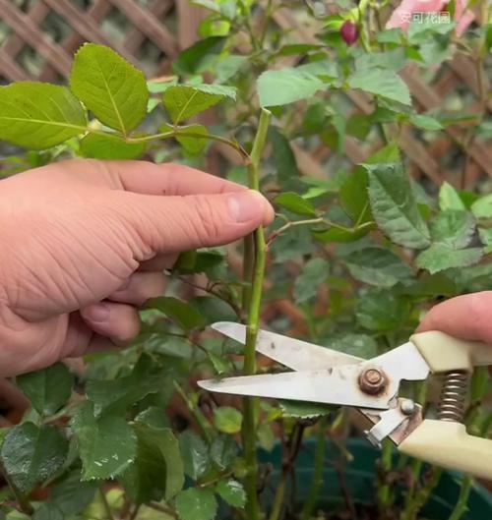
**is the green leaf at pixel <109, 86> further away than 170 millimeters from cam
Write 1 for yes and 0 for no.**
1

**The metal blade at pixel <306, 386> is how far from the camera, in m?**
0.425 meters

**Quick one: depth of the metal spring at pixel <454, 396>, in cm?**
41.9 centimeters

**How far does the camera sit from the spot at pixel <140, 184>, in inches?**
18.8 inches

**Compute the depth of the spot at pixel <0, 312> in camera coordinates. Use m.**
0.448 meters

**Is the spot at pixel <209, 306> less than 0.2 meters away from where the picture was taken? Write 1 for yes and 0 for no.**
0

